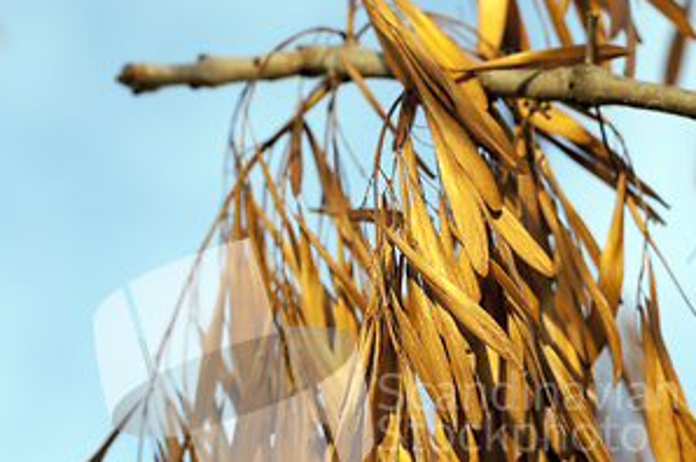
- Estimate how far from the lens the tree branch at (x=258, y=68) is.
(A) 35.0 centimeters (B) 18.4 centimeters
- A
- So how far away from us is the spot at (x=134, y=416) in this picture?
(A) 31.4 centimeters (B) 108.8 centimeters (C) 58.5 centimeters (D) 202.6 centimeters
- A
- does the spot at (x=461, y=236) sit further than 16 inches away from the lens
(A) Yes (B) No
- B
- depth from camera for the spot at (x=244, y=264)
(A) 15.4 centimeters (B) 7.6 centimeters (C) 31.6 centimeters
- C
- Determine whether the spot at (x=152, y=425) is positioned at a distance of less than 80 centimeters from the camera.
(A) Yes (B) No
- A
